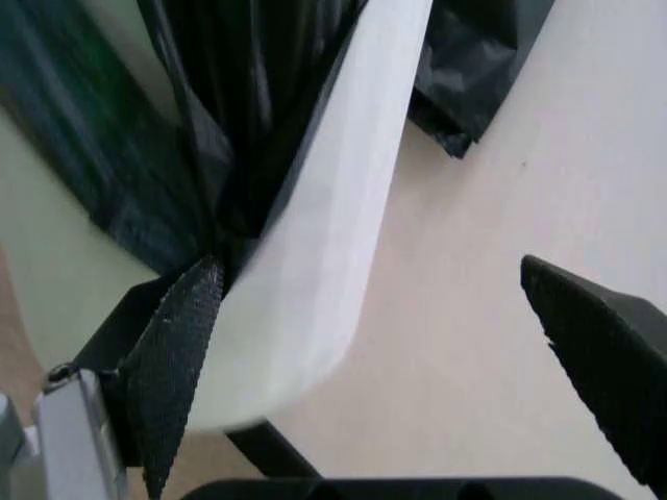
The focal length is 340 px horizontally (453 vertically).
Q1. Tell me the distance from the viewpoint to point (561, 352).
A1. I'd estimate 97 mm.

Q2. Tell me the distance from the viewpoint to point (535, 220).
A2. I'd estimate 374 mm.

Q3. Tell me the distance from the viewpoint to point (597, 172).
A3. I'd estimate 356 mm.

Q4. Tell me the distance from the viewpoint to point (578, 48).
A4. I'd estimate 352 mm.

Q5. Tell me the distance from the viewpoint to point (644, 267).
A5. I'd estimate 352 mm.

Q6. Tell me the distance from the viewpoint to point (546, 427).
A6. I'd estimate 387 mm.

